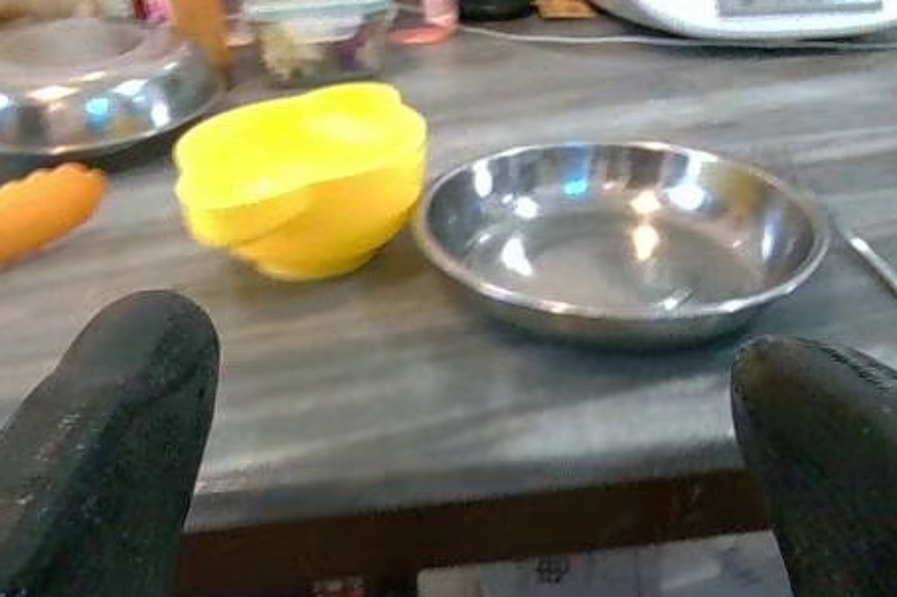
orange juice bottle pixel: not in frame
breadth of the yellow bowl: 4.1 inches
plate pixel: (627, 242)
